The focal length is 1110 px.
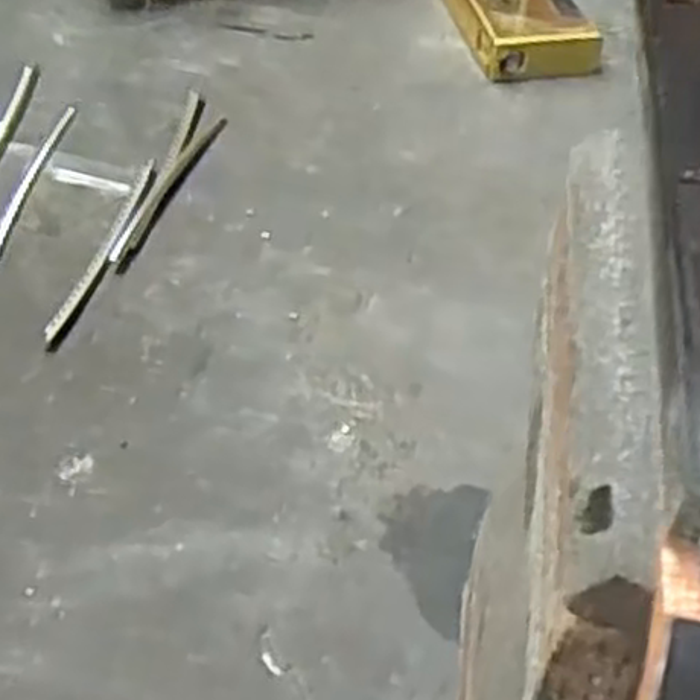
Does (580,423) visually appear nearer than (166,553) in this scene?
Yes

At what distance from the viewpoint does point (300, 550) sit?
210mm

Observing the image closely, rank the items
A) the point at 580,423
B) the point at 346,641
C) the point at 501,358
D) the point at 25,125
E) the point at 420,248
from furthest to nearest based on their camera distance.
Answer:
the point at 25,125
the point at 420,248
the point at 501,358
the point at 346,641
the point at 580,423

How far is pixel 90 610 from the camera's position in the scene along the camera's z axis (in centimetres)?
19.8

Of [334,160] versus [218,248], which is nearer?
[218,248]

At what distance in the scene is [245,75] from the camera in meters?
0.329

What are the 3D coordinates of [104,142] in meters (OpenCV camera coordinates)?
(-0.066, -0.056, 0.302)

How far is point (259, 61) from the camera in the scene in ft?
1.101

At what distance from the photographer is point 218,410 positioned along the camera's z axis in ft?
0.773

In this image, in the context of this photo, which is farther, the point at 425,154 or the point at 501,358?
the point at 425,154

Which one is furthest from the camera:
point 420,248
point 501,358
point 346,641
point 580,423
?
point 420,248

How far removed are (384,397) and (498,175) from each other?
0.090m

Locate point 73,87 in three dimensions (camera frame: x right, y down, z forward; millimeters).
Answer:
(-79, -75, 319)

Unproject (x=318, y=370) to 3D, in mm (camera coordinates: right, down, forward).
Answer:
(-7, 5, 245)

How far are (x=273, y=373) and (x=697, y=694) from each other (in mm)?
177

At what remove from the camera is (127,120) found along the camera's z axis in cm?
31.0

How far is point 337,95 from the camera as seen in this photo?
0.324 m

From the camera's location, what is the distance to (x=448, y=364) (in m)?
0.248

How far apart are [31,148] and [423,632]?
6.85 inches

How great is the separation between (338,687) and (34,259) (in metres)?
0.133

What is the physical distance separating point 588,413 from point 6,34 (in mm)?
287

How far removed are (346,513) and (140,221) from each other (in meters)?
0.099

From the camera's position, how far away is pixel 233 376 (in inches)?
9.54
